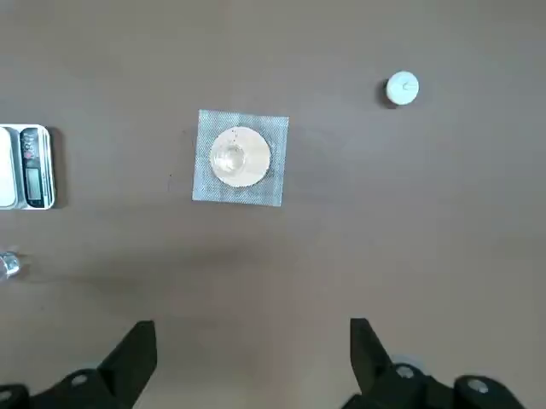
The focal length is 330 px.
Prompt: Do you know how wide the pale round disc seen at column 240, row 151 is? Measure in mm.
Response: Maybe 82 mm.

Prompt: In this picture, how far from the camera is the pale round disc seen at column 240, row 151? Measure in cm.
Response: It's roughly 45.2 cm from the lens.

